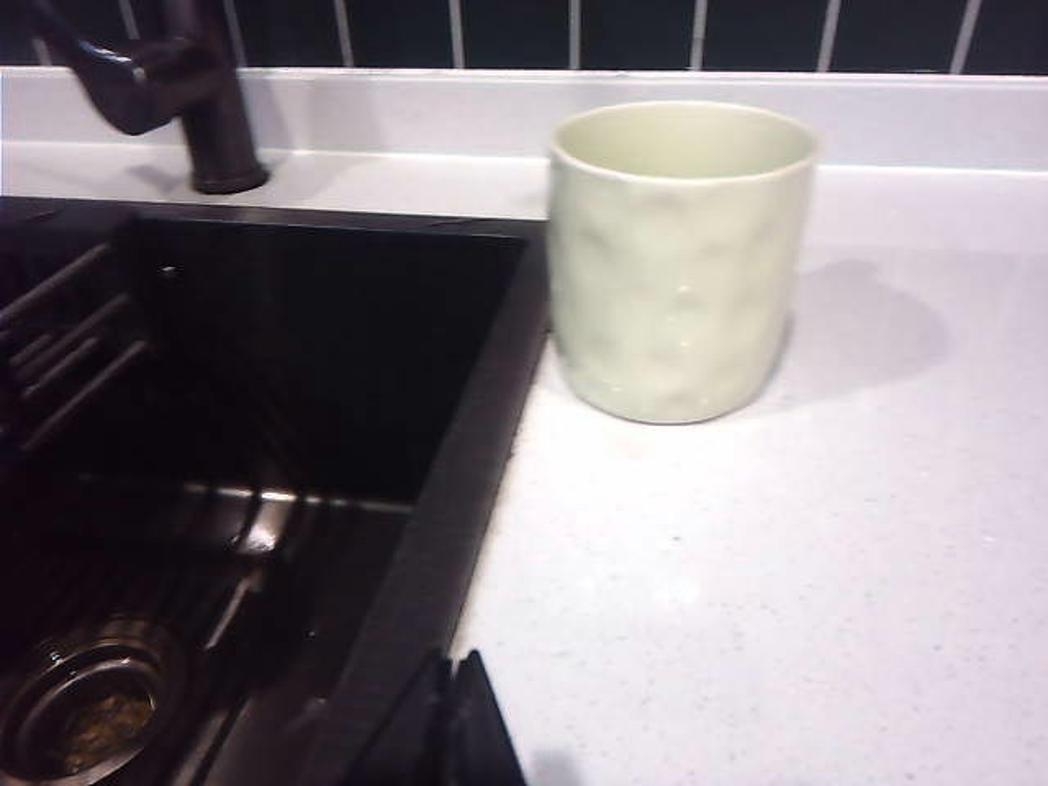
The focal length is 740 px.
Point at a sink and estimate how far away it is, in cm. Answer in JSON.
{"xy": [329, 362], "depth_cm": 45.4}
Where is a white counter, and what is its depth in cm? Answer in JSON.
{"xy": [786, 559], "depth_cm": 21.8}
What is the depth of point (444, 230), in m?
0.403
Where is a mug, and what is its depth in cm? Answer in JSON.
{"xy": [683, 261], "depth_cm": 23.1}
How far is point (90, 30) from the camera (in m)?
0.529
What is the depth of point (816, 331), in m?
0.320
